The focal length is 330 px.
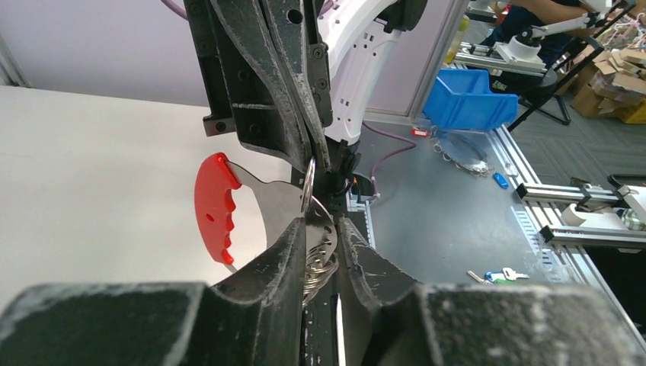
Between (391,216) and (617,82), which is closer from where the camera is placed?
(391,216)

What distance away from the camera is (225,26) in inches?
5.97

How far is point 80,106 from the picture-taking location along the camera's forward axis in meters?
0.755

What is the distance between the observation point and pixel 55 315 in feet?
0.106

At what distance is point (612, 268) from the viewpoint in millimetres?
694

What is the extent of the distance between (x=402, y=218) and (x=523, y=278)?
0.814 feet

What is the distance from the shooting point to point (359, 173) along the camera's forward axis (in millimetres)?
740

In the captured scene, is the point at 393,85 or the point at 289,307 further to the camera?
the point at 393,85

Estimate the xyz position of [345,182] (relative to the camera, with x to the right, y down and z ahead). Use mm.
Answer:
(43, -4, 681)

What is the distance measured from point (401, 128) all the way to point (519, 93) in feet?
2.733

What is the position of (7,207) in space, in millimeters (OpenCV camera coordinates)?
(-544, 39, 557)

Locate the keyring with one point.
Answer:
(308, 187)

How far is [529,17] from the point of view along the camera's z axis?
1.296 m

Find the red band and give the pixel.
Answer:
(213, 202)

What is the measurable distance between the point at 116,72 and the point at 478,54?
126.5cm

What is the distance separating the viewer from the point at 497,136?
0.933 metres

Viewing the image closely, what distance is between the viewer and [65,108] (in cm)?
74.3

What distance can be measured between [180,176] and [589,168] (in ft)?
9.333

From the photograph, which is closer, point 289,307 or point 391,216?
point 289,307
